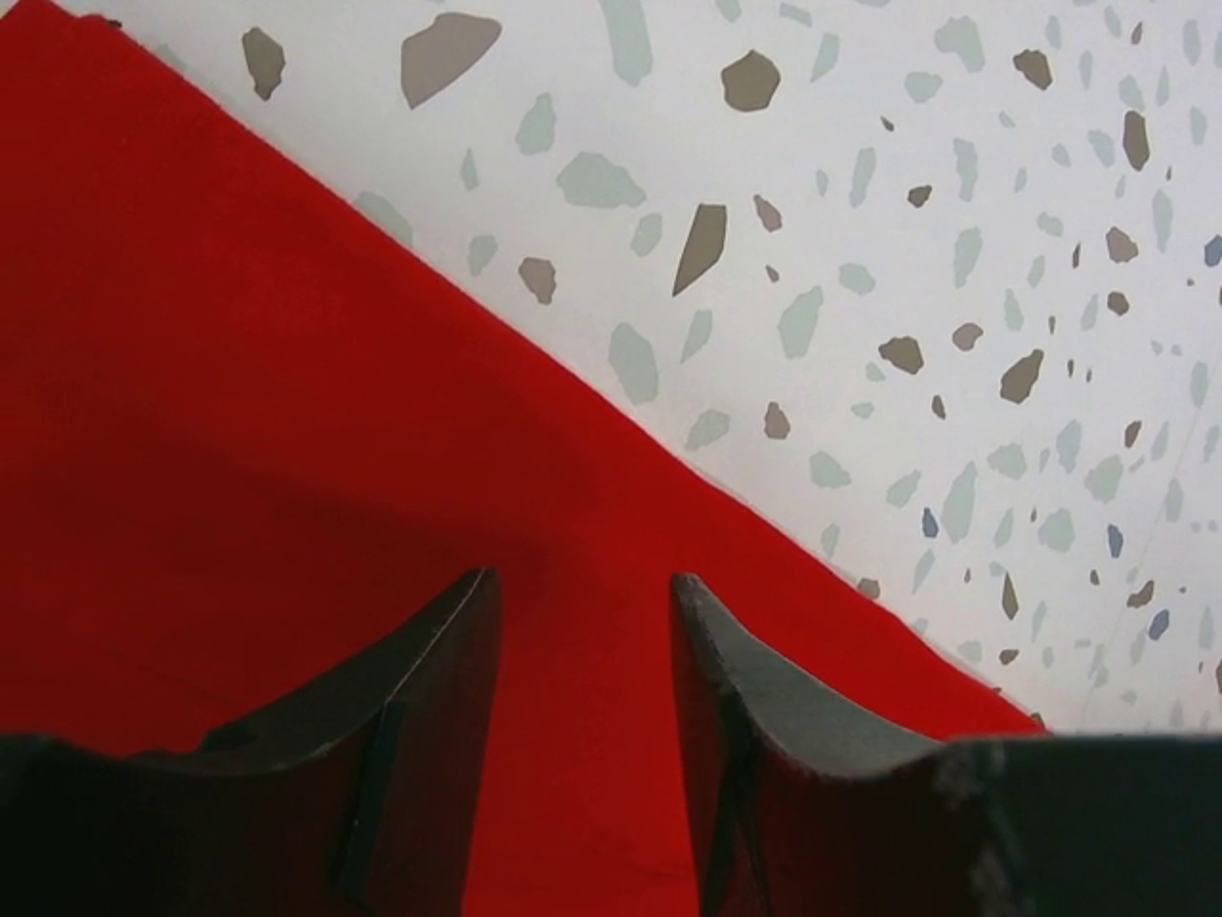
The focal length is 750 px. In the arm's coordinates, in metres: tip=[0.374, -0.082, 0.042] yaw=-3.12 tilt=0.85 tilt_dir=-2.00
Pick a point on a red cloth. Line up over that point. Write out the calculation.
Red cloth: pixel (270, 430)
Spot straight below the gripper: (535, 559)
Gap right in the picture ≈ -0.054 m
Gap up in the picture ≈ 0.031 m
Picture right, in the arm's axes = (cos(yaw), sin(yaw)) = (cos(-3.12), sin(-3.12)) = (-1.000, -0.022)
Picture up, in the arm's axes = (-sin(yaw), cos(yaw)) = (0.022, -1.000)
Move = gap right × picture right + gap up × picture up = -0.054 × (-1.000, -0.022) + 0.031 × (0.022, -1.000) = (0.055, -0.030) m
Target = tip + move = (0.374, -0.082) + (0.055, -0.030) = (0.429, -0.112) m
Distance to move = √(0.055² + (-0.030)²) = 0.063 m
Lined up already (within 0.02 m)? 0.063 ≥ 0.02, so no
